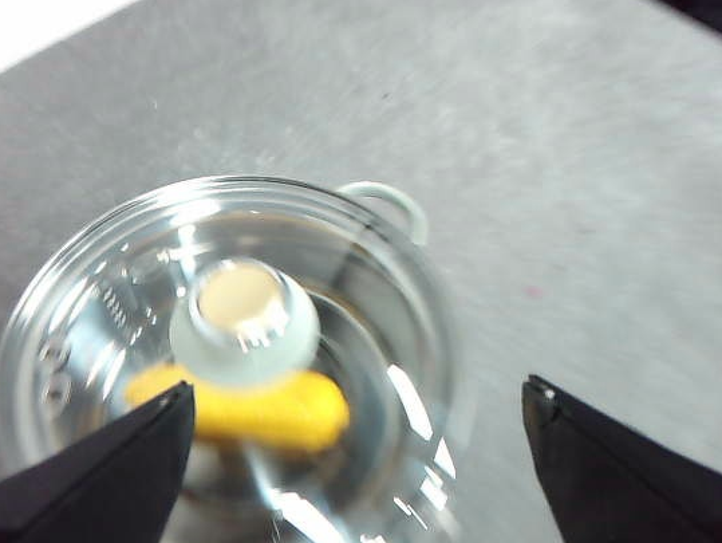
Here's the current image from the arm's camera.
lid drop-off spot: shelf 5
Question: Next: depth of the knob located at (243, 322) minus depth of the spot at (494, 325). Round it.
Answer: -23 cm

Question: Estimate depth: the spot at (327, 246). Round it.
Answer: 39 cm

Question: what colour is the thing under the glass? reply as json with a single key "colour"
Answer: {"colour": "yellow"}

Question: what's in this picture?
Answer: a pot with a clear glass lid sits on a grey surface with a yellow item inside, and two dark gripper fingers show at the bottom edges.

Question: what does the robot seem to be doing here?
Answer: it seems to be putting the lid on a pot or taking it off.

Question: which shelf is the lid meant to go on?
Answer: the lid should go on shelf 5.

